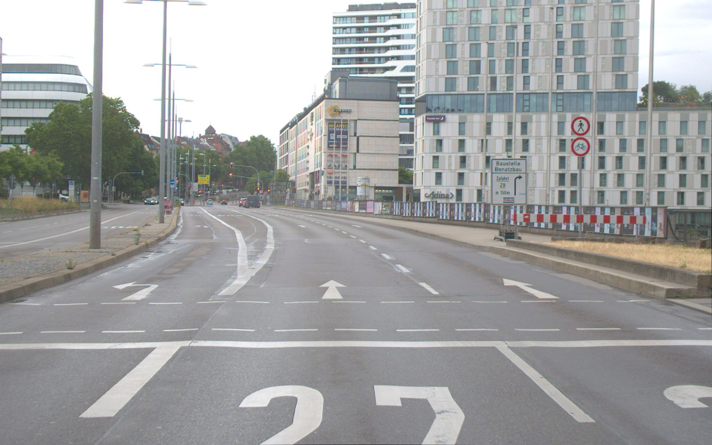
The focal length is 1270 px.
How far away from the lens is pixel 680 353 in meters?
12.5

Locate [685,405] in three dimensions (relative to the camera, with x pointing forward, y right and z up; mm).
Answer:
(9530, 2489, -1398)

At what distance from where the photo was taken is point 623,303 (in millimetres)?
18519

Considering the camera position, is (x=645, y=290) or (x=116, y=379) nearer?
(x=116, y=379)

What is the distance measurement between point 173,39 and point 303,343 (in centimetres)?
5937

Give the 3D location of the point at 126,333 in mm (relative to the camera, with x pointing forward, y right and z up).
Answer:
(14540, -2604, -1318)

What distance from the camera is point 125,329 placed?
14.9 metres

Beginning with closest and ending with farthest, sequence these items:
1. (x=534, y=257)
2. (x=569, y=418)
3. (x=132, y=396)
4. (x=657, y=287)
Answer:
(x=569, y=418)
(x=132, y=396)
(x=657, y=287)
(x=534, y=257)

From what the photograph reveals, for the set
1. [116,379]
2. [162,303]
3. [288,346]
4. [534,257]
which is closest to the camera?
[116,379]

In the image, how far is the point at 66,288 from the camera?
863 inches

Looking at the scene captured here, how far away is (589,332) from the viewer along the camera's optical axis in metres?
14.5

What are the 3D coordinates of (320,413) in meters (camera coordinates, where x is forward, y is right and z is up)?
(9.07, -0.24, -1.39)

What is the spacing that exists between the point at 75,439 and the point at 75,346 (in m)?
5.19

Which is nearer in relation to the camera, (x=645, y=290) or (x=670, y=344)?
(x=670, y=344)

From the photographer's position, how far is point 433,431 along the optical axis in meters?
8.51

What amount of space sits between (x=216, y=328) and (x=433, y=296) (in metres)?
5.54

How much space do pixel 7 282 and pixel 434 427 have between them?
44.9 ft

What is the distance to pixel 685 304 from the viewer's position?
719 inches

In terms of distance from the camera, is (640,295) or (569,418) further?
(640,295)

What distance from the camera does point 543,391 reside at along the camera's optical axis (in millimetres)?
10148

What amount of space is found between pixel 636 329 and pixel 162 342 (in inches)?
212

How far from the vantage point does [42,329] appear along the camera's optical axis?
15.3 m

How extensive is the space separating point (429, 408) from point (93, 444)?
257cm
